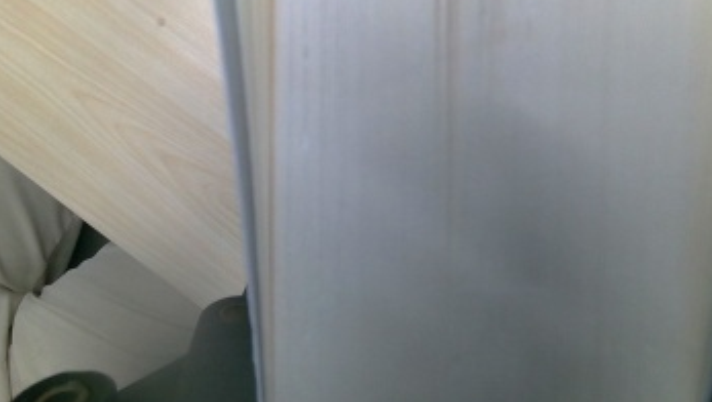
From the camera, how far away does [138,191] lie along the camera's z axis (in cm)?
32.3

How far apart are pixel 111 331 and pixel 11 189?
7.05 inches

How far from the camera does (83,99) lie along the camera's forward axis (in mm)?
329

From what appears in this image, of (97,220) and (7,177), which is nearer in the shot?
(97,220)

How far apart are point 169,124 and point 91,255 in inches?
11.36

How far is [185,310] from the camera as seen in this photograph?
0.407 metres

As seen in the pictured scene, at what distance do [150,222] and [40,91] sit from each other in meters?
0.134

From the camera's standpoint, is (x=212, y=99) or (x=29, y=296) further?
(x=29, y=296)

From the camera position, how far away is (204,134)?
1.053 feet

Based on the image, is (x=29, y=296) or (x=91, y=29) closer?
(x=91, y=29)

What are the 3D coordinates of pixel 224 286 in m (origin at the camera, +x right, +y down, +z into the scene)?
(-0.094, 0.061, 0.315)

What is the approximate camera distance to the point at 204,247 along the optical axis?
0.317 metres

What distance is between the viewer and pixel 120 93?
327 mm

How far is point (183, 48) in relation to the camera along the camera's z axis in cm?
32.5

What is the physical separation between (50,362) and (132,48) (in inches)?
11.53

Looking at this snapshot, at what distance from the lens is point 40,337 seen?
1.332 ft

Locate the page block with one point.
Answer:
(509, 214)

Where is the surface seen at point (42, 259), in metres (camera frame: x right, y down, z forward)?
(-0.340, 0.063, 0.472)
